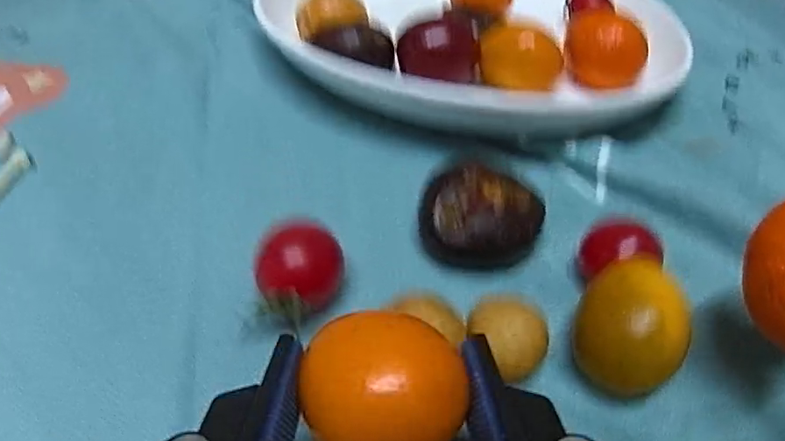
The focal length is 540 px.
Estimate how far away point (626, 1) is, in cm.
32.2
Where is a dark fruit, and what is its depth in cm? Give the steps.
Position in the image: (481, 216)
Endpoints: (421, 197), (534, 242)
Size in pixels = √((534 - 421)² + (242 - 197)²) = 122 px
True size ≈ 4.2 cm
Distance = focal length · true size / size in pixels = 540 · 4.2 / 122 = 18.6 cm
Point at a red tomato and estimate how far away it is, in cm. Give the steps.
Position in the image: (299, 264)
Endpoints: (292, 221), (305, 314)
Size in pixels = √((305 - 292)² + (314 - 221)²) = 94 px
True size ≈ 3.0 cm
Distance = focal length · true size / size in pixels = 540 · 3.0 / 94 = 17.2 cm
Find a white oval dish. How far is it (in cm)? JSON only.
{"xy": [661, 94], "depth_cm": 21.7}
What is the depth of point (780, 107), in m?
0.253
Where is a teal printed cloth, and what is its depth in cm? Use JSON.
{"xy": [74, 181], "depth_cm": 20.8}
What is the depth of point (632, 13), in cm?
31.7
